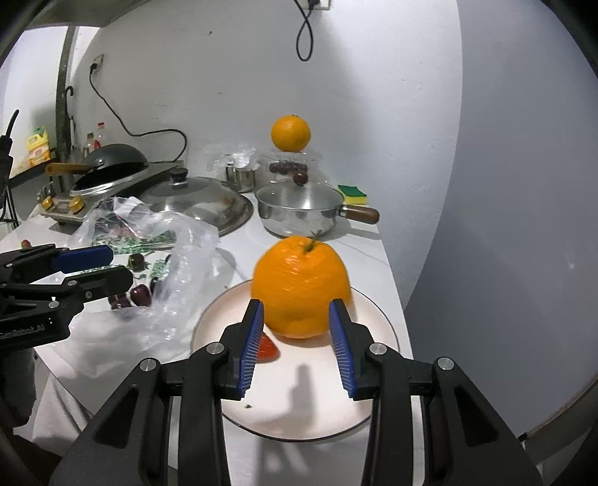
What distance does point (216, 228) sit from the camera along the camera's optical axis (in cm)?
30.2

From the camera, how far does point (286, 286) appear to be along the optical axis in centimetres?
17.6

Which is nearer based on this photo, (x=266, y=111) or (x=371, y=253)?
(x=371, y=253)

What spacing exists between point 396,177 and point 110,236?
2.428ft

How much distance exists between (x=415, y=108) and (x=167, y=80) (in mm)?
814

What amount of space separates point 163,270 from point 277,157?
1.314 ft

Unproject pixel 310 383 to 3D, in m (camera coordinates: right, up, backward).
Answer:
(0.013, -0.119, -0.174)

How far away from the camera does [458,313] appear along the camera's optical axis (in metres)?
0.338

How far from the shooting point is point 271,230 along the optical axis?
0.409 metres

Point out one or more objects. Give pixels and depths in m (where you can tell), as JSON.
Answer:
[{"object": "steel saucepan", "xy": [299, 213], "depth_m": 0.366}, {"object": "round white plate", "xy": [299, 407], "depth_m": 0.152}, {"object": "black cable", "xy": [149, 132]}, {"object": "dark wok", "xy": [111, 164], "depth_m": 0.489}, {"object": "yellow-and-green sponge", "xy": [352, 194], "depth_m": 0.595}, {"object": "small steel cup", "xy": [241, 177], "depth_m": 0.591}]

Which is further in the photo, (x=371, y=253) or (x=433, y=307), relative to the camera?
(x=433, y=307)

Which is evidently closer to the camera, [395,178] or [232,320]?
[232,320]

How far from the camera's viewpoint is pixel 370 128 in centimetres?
57.2

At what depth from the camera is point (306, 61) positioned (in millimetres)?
501

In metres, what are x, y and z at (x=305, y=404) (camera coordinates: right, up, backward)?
(0.008, -0.129, -0.155)

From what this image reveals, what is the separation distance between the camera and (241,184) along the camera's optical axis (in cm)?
60.7

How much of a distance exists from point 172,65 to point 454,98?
92.6 centimetres

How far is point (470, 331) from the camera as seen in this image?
0.290 metres
